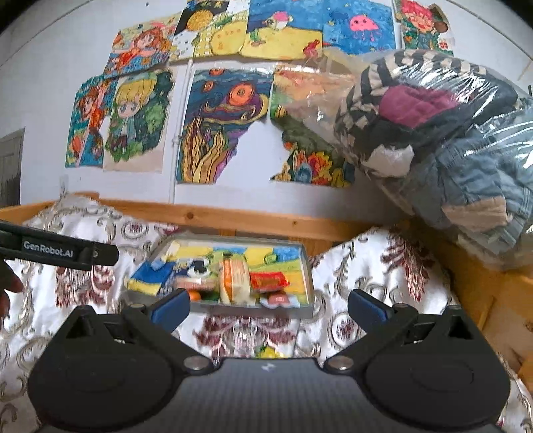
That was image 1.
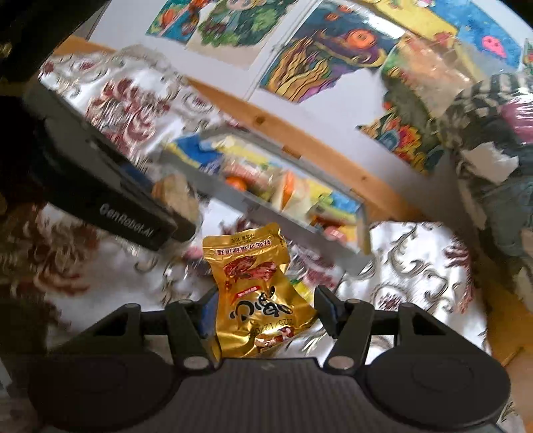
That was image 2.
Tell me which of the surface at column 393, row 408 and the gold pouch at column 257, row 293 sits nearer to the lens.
The surface at column 393, row 408.
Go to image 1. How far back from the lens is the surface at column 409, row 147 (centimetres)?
Approx. 34.9 centimeters.
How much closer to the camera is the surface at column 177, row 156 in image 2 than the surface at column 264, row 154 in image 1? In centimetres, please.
34.1 centimeters.
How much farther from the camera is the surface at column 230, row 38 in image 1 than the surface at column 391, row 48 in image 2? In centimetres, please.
12.7 centimeters.
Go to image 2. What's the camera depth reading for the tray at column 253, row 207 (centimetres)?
Approx. 32.8 centimeters.
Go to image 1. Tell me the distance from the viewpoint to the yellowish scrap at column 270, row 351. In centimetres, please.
Approx. 34.9 centimeters.
